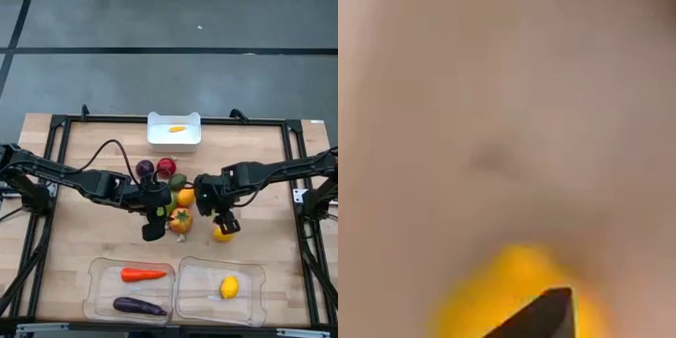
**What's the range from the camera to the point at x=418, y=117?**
It's 22.0 centimetres away.

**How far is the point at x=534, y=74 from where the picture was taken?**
20.7 centimetres, roughly.

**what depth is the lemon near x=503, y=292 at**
Roughly 19.7 centimetres from the viewpoint.

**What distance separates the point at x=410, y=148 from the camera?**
Looks like 22.1 centimetres.

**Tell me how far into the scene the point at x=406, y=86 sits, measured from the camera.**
Maybe 22.0 centimetres.

